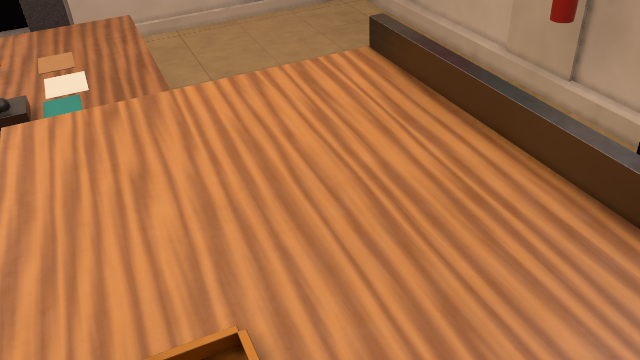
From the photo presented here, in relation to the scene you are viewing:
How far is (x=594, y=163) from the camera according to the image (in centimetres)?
104.7

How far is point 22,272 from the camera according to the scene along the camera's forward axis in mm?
984

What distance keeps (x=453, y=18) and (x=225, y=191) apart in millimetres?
3417

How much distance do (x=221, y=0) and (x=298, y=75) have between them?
136.57 inches

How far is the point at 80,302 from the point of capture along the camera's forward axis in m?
0.917

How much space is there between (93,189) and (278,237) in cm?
44.2

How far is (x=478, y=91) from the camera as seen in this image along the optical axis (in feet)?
4.300

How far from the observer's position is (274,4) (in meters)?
4.901

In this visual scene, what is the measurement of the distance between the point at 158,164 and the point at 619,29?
259.6 cm

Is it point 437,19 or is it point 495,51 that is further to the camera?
point 437,19

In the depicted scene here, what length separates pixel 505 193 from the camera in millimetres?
1100

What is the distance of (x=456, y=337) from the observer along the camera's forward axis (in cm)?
82.0

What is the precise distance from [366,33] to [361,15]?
432 millimetres

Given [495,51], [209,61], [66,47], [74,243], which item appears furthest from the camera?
[209,61]

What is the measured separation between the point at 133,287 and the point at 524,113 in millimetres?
848

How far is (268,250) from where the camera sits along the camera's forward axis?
998 millimetres

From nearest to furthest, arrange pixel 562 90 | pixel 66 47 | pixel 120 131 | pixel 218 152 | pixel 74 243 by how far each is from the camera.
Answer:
pixel 74 243 → pixel 218 152 → pixel 120 131 → pixel 66 47 → pixel 562 90

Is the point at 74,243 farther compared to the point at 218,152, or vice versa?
the point at 218,152

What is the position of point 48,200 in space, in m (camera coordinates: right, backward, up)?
(-0.562, -1.161, -0.042)

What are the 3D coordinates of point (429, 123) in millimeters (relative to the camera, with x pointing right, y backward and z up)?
(263, -1344, 135)

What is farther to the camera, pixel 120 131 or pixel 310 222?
pixel 120 131

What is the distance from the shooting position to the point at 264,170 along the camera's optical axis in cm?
121.2

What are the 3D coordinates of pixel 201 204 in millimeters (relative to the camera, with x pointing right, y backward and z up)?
(-237, -1122, -49)
